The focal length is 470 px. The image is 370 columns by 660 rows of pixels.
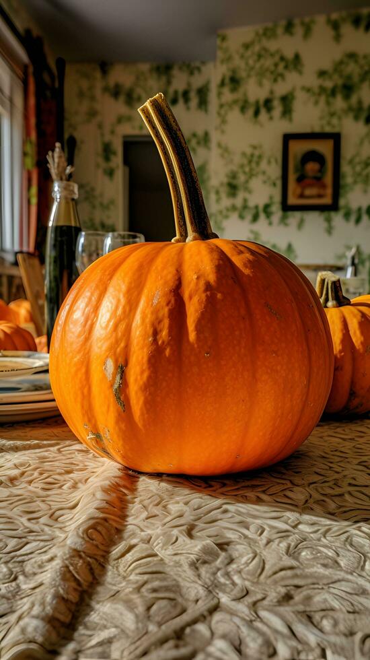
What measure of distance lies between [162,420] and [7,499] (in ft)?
0.49

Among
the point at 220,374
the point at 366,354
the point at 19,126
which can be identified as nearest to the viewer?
the point at 220,374

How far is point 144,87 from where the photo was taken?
190 inches

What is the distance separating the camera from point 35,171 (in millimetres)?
4191

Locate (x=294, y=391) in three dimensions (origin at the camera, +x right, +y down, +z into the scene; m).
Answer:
(0.11, 0.06, 0.46)

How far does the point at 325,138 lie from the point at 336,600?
175 inches

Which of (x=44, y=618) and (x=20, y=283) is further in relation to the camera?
(x=20, y=283)

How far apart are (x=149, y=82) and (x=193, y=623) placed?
5.29 meters

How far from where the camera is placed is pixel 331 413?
739 millimetres

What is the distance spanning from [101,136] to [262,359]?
4.99 m

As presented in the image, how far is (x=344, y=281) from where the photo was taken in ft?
5.54

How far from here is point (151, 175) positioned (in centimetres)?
710

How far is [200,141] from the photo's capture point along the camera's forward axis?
4.80 meters

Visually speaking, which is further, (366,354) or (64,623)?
(366,354)

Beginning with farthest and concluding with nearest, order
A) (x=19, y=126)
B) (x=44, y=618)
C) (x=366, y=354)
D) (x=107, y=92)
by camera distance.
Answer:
(x=107, y=92), (x=19, y=126), (x=366, y=354), (x=44, y=618)

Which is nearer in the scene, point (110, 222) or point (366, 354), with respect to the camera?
point (366, 354)

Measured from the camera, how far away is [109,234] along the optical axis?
1.02m

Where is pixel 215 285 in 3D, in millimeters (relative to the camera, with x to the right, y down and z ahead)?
(30, -44, 461)

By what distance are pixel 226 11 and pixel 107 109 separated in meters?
1.55

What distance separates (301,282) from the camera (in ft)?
1.74

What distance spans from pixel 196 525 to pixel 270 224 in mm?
4225

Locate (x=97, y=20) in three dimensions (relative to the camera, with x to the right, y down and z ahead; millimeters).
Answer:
(-740, -2624, 3975)

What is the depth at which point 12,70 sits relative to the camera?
3.91 m
